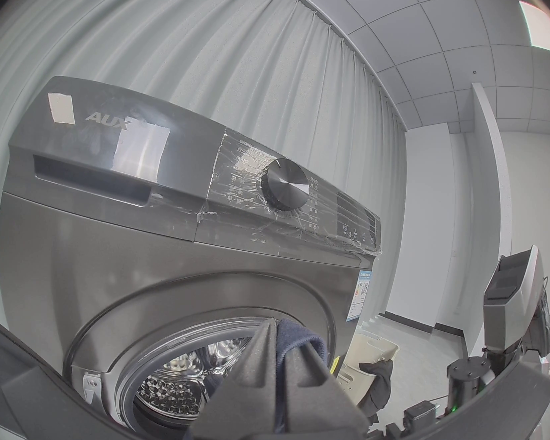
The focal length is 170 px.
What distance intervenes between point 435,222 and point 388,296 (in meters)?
1.201

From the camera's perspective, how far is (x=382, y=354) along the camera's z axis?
63.9 cm

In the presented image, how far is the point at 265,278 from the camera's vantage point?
20.4 cm

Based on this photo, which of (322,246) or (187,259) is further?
(322,246)

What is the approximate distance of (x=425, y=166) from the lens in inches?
79.91

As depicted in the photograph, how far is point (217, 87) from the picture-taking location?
65.1 centimetres

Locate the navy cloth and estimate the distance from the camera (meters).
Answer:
[293, 338], 0.065 meters

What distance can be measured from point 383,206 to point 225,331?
1.906 metres

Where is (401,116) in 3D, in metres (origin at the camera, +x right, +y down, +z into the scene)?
(2.028, -1.698, 2.161)

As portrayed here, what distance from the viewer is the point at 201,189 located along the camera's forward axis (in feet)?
0.470

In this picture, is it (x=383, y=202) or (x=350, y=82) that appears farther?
(x=383, y=202)

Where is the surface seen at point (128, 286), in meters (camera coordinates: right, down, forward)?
(-0.129, 0.056, 0.117)

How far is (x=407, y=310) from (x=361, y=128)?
230.5cm

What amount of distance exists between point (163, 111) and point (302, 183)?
0.543 feet

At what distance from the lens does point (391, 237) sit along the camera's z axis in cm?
184.1

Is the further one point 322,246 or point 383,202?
point 383,202

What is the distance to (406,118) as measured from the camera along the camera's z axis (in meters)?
2.157

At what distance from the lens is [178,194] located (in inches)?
5.25
